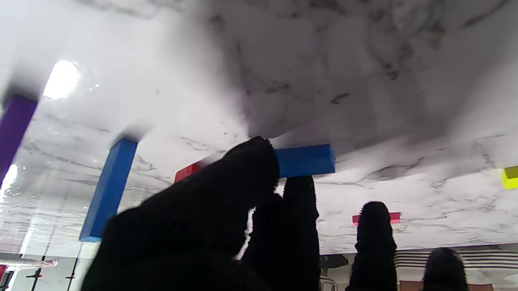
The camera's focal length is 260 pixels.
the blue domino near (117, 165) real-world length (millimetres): 44
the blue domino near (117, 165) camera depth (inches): 4.3
